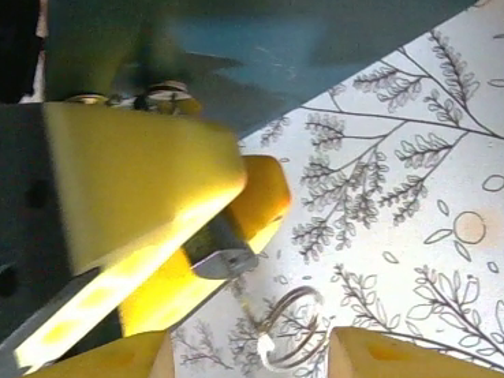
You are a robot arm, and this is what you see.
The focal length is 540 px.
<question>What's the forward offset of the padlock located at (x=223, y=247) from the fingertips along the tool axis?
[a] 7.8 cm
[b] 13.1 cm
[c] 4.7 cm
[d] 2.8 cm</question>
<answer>d</answer>
